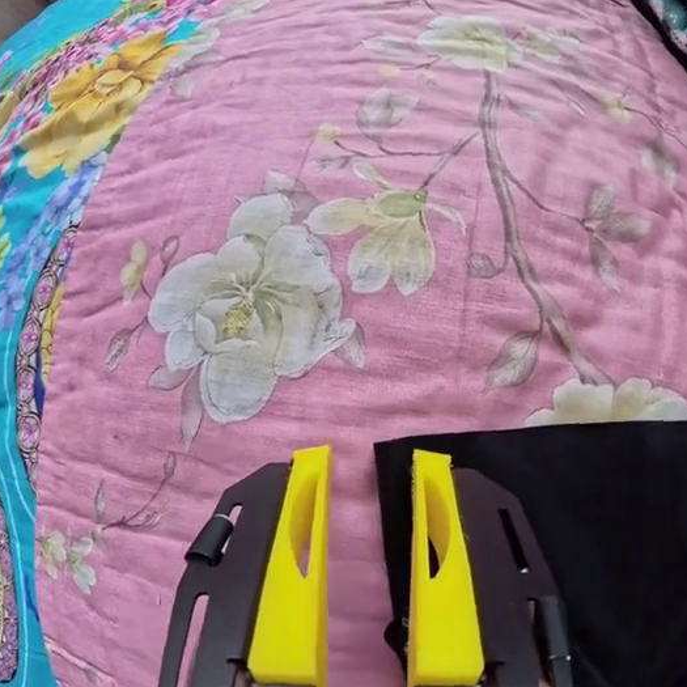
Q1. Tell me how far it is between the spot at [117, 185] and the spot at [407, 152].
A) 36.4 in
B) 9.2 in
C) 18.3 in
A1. B)

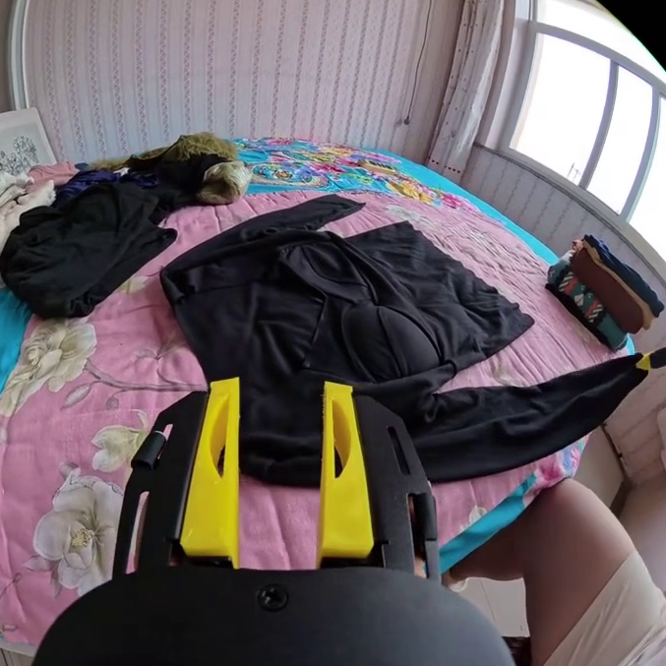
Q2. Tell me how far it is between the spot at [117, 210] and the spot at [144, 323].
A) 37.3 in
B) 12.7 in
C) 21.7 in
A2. B)

